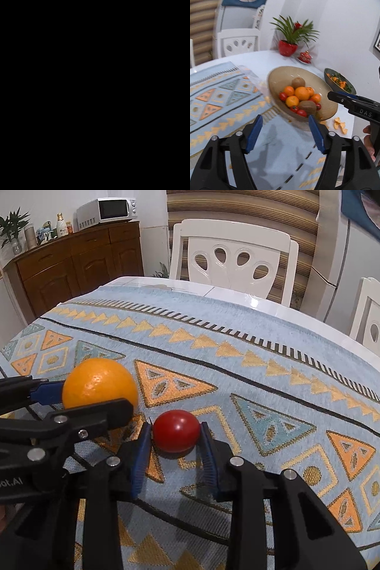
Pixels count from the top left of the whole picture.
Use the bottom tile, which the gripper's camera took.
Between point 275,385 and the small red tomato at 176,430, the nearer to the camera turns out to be the small red tomato at 176,430.
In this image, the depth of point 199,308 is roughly 26.8 centimetres.
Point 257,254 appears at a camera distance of 38.6 centimetres.
